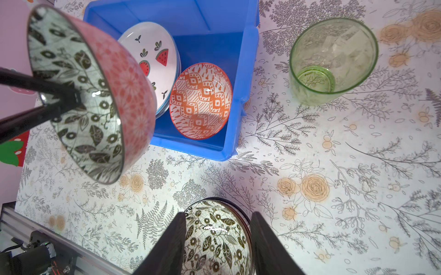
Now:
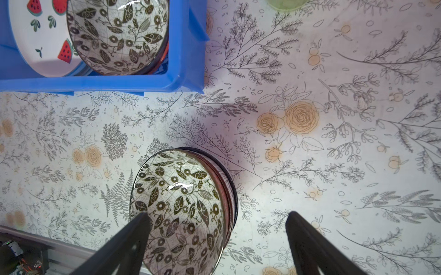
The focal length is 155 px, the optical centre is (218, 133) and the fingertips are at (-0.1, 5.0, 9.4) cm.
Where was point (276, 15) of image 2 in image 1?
[299, 106]
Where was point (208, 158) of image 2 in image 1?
[236, 209]
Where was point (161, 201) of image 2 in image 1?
[194, 237]
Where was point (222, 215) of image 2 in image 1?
[245, 261]
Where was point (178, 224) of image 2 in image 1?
[205, 260]
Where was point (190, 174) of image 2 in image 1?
[220, 219]
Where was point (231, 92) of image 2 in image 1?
[258, 156]
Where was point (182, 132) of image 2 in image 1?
[214, 179]
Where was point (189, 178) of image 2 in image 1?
[218, 222]
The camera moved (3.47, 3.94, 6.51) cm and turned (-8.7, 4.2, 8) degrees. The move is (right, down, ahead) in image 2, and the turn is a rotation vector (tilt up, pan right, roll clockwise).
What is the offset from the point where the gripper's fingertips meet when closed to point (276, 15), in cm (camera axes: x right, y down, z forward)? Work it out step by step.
In image 1: (299, 106)
Lens distortion: small, but non-square pixels can throw off triangulation
Depth by eye ≈ 19.4 cm
Right of the camera ≈ 7.4 cm
Down from the camera ≈ -13.9 cm
Offset = (right, down, depth) − fingertips = (7.4, -13.9, 19.4) − (-0.1, 5.0, 9.4) = (7.5, -18.9, 10.0) cm
If I closed now, would that point be between the fingertips? no
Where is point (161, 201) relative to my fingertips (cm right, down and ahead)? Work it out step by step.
In image 1: (194, 237)
Lens distortion: small
With the camera's turn undone = (194, 237) rotated by (8.7, -4.2, -8) degrees = (197, 210)
Parallax in x = 197 − 161 = 36 px
Pixels from centre = 197 − 218 = -21 px
Depth = (focal length × move right − pixels from centre × move ahead) / parallax = (155 × 3.47 − (-21) × 6.51) / 36 = (537.85 − (-136.71)) / 36 = 674.56 / 36 = 18.7 cm
Right of the camera ≈ -6.9 cm
Down from the camera ≈ 7.6 cm
Offset = (right, down, depth) − fingertips = (-6.9, 7.6, 18.7) − (-0.1, 5.0, 9.4) = (-6.8, 2.6, 9.3) cm
If I closed now, would that point be between the fingertips? no
